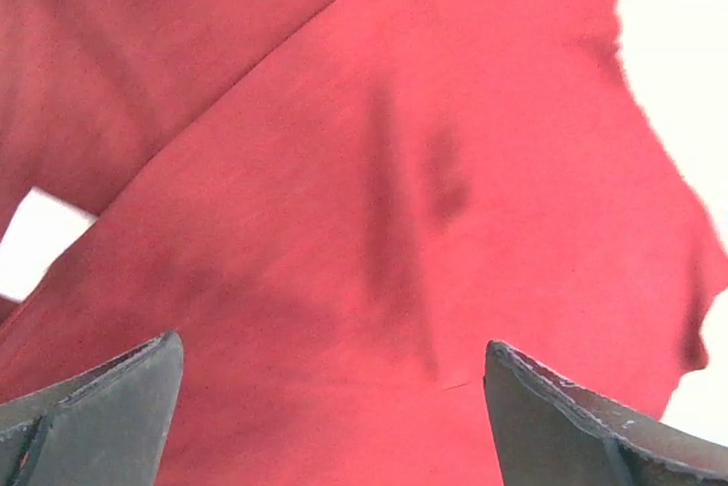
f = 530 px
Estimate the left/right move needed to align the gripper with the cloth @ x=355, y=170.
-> 0.6 cm to the right
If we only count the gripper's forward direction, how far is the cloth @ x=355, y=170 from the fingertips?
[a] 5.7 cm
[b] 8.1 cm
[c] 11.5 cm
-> [c]
